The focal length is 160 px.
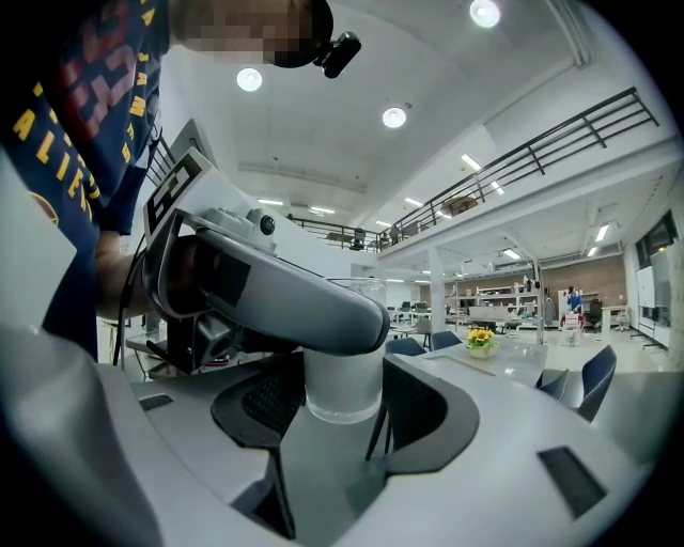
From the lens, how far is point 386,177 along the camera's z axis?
493.4 cm

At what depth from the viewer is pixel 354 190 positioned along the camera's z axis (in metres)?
5.734

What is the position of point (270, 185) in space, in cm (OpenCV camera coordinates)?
(-277.2, -347.7, 547.9)

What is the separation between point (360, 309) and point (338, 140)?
5.351 m

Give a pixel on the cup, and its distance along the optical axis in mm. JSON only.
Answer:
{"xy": [345, 377], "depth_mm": 79}

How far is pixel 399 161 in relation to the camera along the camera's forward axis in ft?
13.930

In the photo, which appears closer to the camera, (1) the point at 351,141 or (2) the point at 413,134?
(2) the point at 413,134

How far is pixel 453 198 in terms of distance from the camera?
328.7 cm

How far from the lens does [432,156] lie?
354.9 centimetres

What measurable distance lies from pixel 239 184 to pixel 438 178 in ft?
23.283

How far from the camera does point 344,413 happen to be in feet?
0.264

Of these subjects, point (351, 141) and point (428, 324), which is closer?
point (428, 324)

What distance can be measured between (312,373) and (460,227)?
3.831 metres

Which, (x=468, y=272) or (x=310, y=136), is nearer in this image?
(x=468, y=272)

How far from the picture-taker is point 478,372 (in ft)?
1.825

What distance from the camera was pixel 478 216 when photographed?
95.62 inches

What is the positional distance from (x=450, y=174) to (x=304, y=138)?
4.551 meters

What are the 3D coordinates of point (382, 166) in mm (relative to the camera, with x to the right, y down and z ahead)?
(1261, -3504, 4537)
